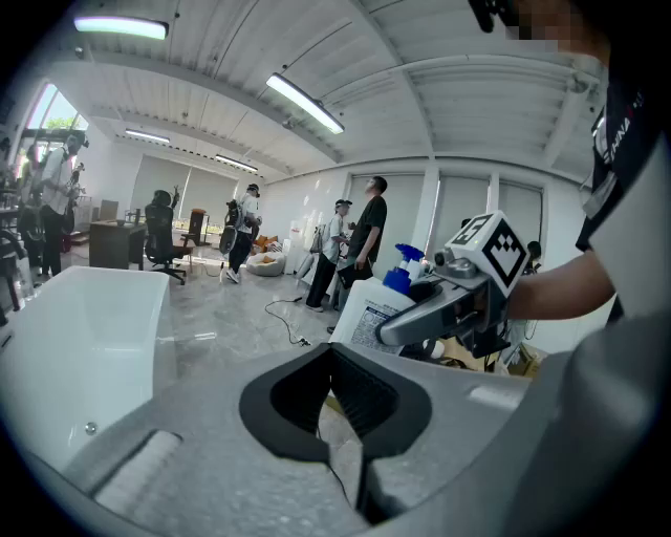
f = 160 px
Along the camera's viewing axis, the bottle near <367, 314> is 15.8 cm out.
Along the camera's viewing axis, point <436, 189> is 203.4 cm out.
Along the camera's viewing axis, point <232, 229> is 224.3 cm out.
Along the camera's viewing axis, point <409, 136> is 189.2 cm out.
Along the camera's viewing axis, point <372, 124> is 187.7 cm out.
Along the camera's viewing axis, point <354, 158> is 281.6 cm out.
